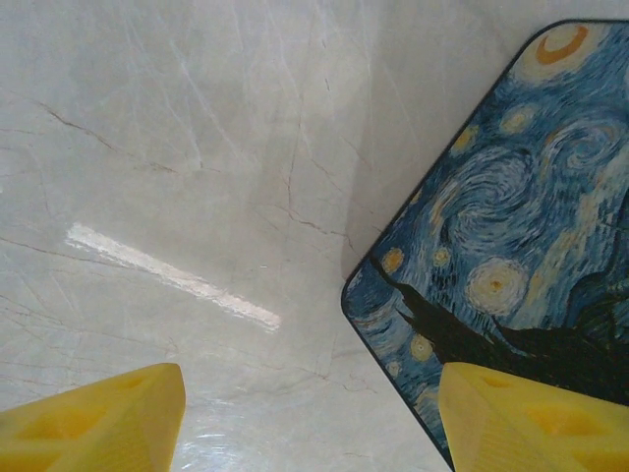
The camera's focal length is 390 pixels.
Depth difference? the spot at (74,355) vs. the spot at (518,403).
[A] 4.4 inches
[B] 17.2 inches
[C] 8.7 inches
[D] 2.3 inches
[A] 4.4 inches
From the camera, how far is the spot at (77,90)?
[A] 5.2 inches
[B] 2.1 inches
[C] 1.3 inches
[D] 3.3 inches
[A] 5.2 inches
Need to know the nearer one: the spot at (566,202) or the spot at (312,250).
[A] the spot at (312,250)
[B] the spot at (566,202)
[B] the spot at (566,202)
